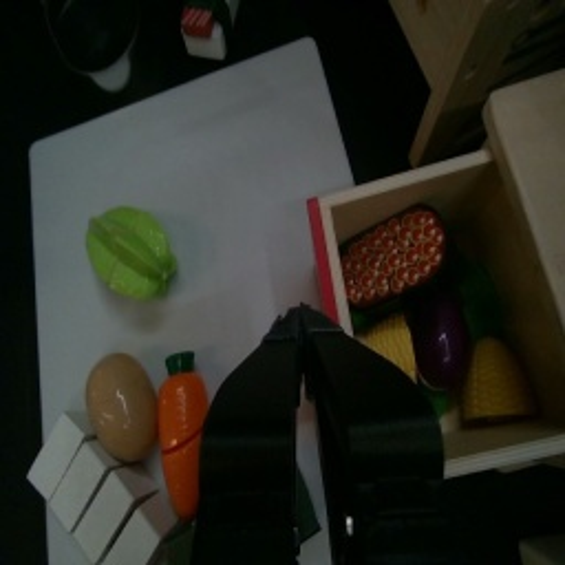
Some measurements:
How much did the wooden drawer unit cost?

Can't tell from the photo.

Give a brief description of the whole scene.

In a dimly lit scene, a dark gripper reaches over a pale board holding several pieces of toy food and some white blocks. To the right, an open wooden compartment holds more colorful toy food. The surface around the board is very dark.

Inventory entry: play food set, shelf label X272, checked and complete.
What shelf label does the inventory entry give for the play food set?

The shelf label is X272.

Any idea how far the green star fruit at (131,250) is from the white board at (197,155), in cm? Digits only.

9

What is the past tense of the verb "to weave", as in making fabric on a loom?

Wove

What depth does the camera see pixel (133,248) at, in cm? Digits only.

25

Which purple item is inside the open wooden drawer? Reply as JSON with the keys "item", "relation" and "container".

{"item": "toy eggplant", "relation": "in", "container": "wooden drawer"}

